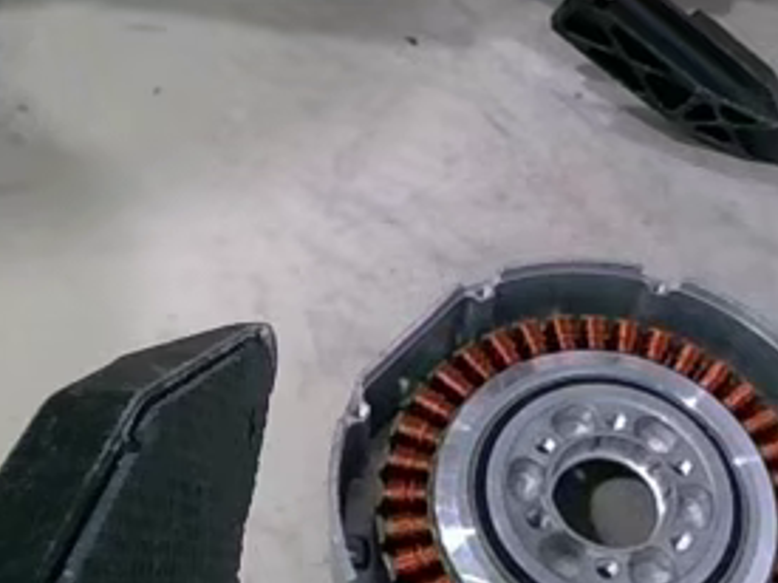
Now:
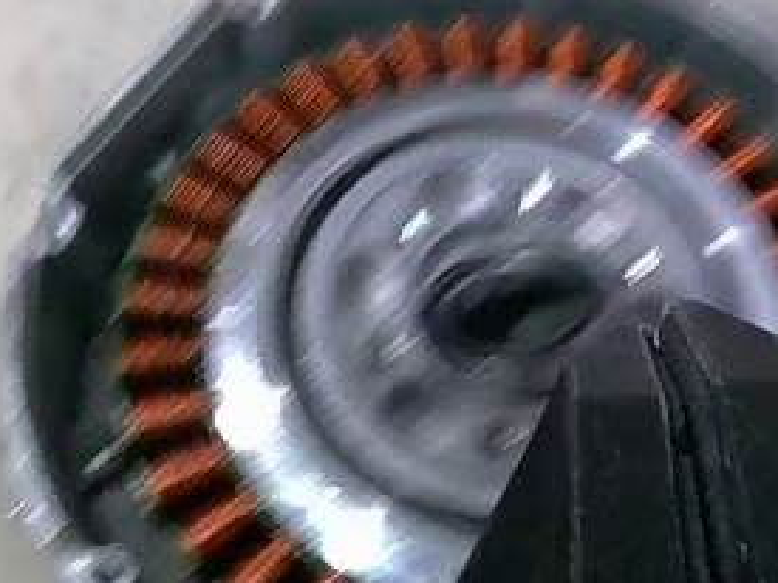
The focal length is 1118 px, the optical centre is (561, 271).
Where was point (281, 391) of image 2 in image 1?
[471, 523]
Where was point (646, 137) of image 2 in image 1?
[697, 400]
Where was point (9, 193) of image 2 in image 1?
[300, 391]
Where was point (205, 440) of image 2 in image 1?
[425, 544]
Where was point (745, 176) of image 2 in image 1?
[762, 430]
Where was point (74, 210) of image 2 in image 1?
[365, 404]
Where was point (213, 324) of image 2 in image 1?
[434, 480]
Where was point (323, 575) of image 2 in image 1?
out of view
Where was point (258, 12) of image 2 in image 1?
[477, 298]
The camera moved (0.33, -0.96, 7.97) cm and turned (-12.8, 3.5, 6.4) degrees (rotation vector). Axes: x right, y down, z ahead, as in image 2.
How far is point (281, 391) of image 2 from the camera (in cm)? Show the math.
In image 1: (471, 523)
Lens distortion: small
With the camera's turn undone = (471, 523) rotated by (12.8, -3.5, -6.4) degrees = (419, 282)
Disparity in x = 419 − 281 = 138 px
Pixels from centre = 419 − 561 = -142 px
Depth = (focal length × move right − pixels from centre × move ahead) ÷ disparity = (1118 × 0.33 − (-142) × 7.97) ÷ 138 = (368.94 − (-1131.74)) ÷ 138 = 1500.68 ÷ 138 = 10.9 cm
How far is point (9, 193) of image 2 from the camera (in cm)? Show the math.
In image 1: (300, 391)
Lens distortion: small
With the camera's turn undone = (300, 391) rotated by (12.8, -3.5, -6.4) degrees = (229, 173)
Disparity in x = 229 − 9 = 220 px
Pixels from centre = 229 − 561 = -332 px
Depth = (focal length × move right − pixels from centre × move ahead) ÷ disparity = (1118 × 0.33 − (-332) × 7.97) ÷ 220 = (368.94 − (-2646.04)) ÷ 220 = 3014.98 ÷ 220 = 13.7 cm
